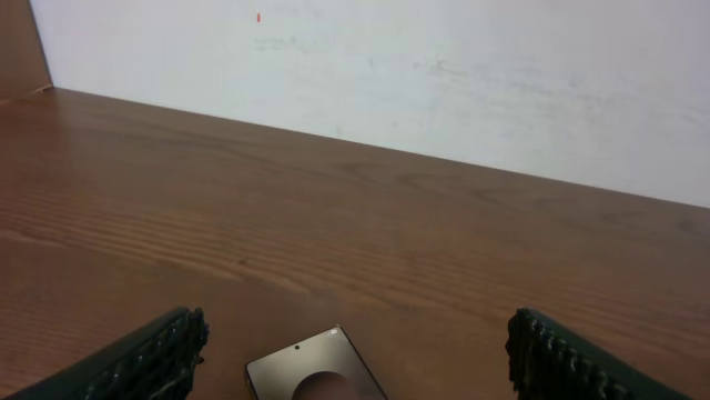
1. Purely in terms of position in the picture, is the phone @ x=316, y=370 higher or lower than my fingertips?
lower
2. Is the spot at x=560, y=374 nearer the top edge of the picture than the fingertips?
no
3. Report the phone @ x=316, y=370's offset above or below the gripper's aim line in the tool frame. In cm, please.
14.1cm down
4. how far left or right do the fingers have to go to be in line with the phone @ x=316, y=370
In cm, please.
2.8cm left
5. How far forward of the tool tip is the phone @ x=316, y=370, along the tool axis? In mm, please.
99mm
